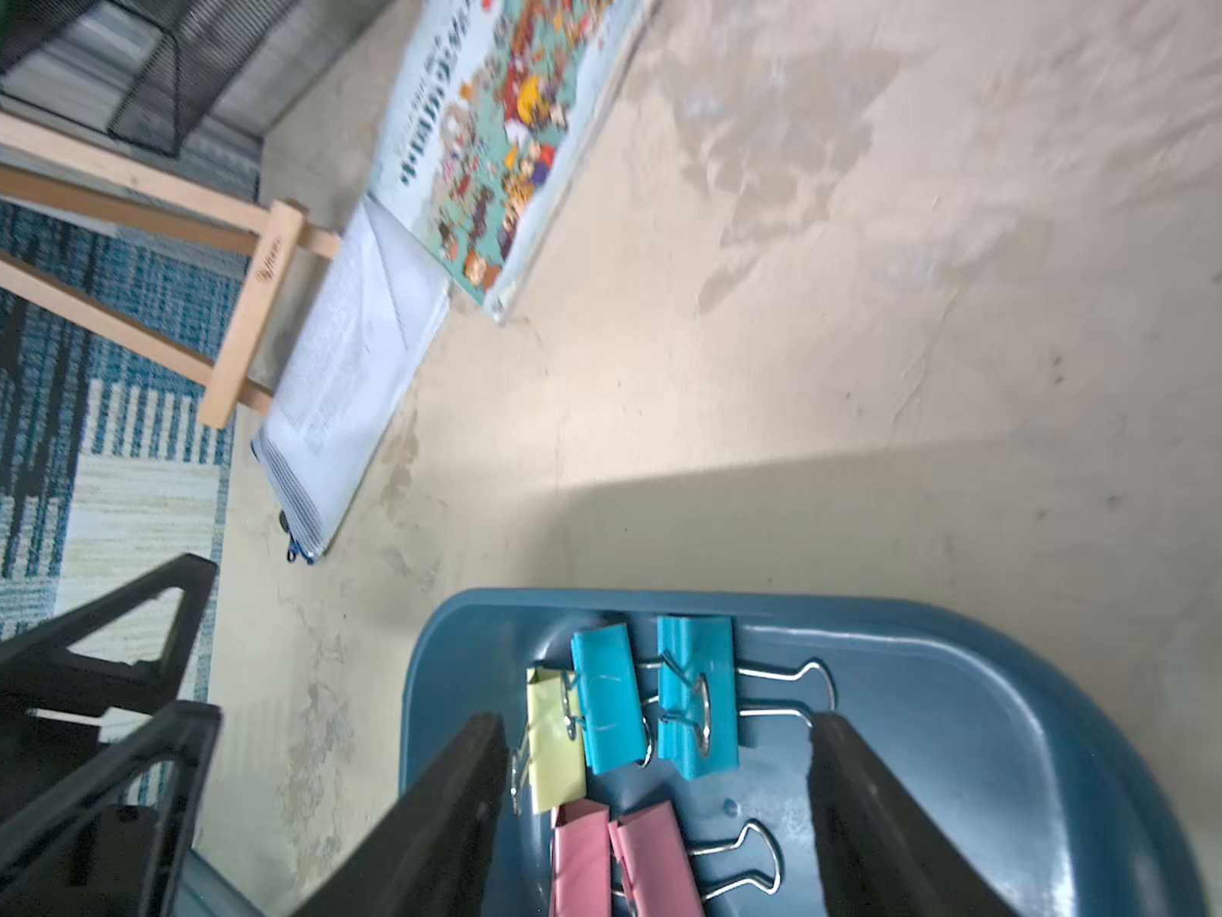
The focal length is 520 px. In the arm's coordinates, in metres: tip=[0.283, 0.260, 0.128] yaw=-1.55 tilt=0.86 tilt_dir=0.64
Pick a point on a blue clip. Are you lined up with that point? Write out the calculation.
Blue clip: pixel (615, 743)
Going straight down, the gripper lands at: (833, 662)
Gap right in the image ~ -0.085 m
Gap up in the image ~ -0.035 m
Image right, in the arm's axes = (cos(yaw), sin(yaw)) = (cos(-1.55), sin(-1.55)) = (0.021, -1.000)
Image up, in the arm's axes = (-sin(yaw), cos(yaw)) = (1.000, 0.021)
Move = gap right * image right + gap up * image up = -0.085 * (0.021, -1.000) + (-0.035) * (1.000, 0.021) = (-0.037, 0.084) m
Target = tip + move = (0.283, 0.260) + (-0.037, 0.084) = (0.246, 0.344) m
Distance to move = sqrt((-0.037)**2 + 0.084**2) = 0.092 m
Lined up (within 0.02 m)? 0.092 >= 0.02, so no
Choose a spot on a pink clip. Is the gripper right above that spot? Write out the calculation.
Pink clip: pixel (645, 835)
Going straight down, the gripper lands at: (833, 662)
Gap right in the image ~ -0.071 m
Gap up in the image ~ -0.066 m
Image right, in the arm's axes = (cos(yaw), sin(yaw)) = (cos(-1.55), sin(-1.55)) = (0.021, -1.000)
Image up, in the arm's axes = (-sin(yaw), cos(yaw)) = (1.000, 0.021)
Move = gap right * image right + gap up * image up = -0.071 * (0.021, -1.000) + (-0.066) * (1.000, 0.021) = (-0.067, 0.070) m
Target = tip + move = (0.283, 0.260) + (-0.067, 0.070) = (0.216, 0.330) m
Distance to move = sqrt((-0.067)**2 + 0.070**2) = 0.097 m
Lined up (within 0.02 m)? 0.097 >= 0.02, so no
